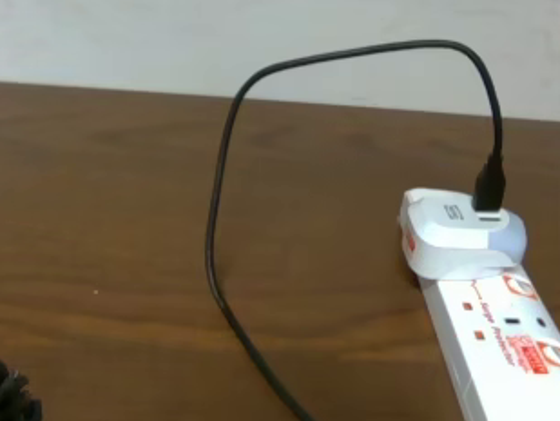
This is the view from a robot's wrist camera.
- Please report how much more distance separates the camera from the surface at (524, 84) than from the surface at (182, 265).
- 9.1in
- Please report how much more distance separates the camera from the surface at (519, 122) than from the surface at (84, 153).
- 4.3in
- How far is the surface at (298, 224) from me, looking through this camera?
- 16.8in
